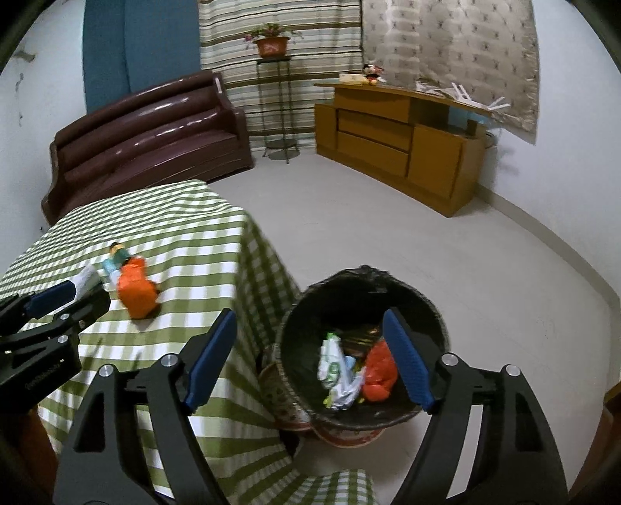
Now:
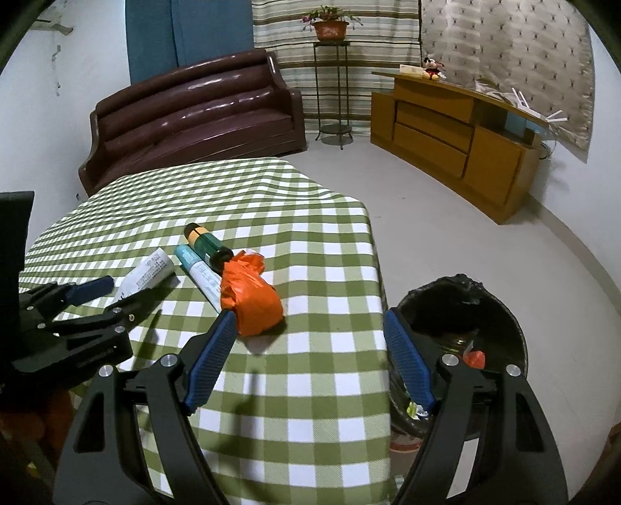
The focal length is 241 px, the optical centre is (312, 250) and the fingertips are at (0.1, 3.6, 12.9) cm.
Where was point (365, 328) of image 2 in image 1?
[212, 309]
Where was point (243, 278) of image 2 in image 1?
[127, 274]
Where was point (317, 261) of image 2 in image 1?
[190, 261]
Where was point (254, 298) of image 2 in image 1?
[131, 288]
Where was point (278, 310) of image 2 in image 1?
[151, 297]
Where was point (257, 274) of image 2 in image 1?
[139, 272]
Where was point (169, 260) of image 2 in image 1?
[96, 272]
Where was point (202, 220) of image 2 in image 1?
[124, 240]
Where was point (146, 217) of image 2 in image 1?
[89, 242]
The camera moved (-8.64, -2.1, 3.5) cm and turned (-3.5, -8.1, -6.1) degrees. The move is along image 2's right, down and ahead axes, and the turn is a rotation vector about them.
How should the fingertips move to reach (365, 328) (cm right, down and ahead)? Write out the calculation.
Match in image 1: (212, 309)
Lens distortion: too large to triangulate
Estimated depth ≈ 13.9 cm
Right of the camera ≈ 3.2 cm
Down from the camera ≈ 4.7 cm
From the fingertips = (right, down, depth) - fingertips = (3.2, 4.7, 13.9) - (0.1, 3.6, 12.9) = (3.1, 1.1, 1.0) cm
Between the fingers? maybe
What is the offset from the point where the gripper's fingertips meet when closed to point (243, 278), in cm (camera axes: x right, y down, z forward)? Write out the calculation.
Match in image 1: (127, 274)
Lens distortion: too large to triangulate
Estimated depth ≈ 13.5 cm
Right of the camera = (x - centre x) · depth / focal length = (243 - 312) · 13.5 / 241 = -3.9 cm
Down from the camera = (y - centre y) · depth / focal length = (278 - 250) · 13.5 / 241 = 1.6 cm
From the fingertips = (right, down, depth) - fingertips = (-3.9, 1.6, 13.5) - (0.1, 3.6, 12.9) = (-4.0, -2.0, 0.6) cm
Between the fingers? no
